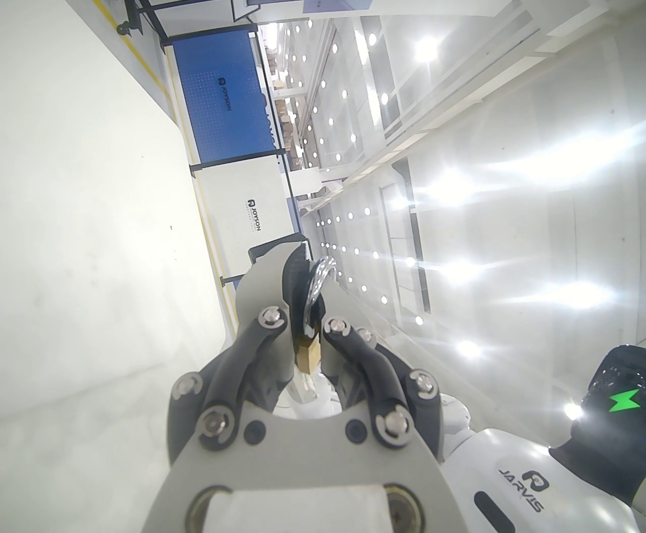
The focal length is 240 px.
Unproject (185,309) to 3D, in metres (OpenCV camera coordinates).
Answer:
(-0.244, 0.082, 0.456)

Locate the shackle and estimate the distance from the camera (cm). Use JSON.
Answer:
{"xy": [319, 281], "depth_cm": 11.3}

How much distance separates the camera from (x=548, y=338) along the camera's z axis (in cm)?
320.4

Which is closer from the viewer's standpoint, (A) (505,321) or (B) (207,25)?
(B) (207,25)

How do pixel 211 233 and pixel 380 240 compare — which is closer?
pixel 211 233

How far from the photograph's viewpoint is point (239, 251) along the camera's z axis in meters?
3.021

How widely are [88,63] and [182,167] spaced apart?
0.325m

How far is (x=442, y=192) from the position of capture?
4173 mm

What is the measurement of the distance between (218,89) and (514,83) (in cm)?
372.5

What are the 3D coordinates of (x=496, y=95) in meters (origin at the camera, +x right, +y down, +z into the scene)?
(2.500, -2.334, 3.085)

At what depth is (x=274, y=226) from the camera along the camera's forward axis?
3039 millimetres

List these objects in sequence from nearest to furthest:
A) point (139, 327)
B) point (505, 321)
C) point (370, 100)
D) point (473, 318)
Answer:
point (139, 327), point (505, 321), point (473, 318), point (370, 100)

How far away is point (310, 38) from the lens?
5.026m

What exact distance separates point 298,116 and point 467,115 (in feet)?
14.826

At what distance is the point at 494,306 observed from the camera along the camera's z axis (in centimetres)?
383.5

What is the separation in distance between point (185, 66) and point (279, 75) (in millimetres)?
3925

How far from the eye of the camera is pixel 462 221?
398.2 cm

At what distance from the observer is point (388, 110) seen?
4507 mm
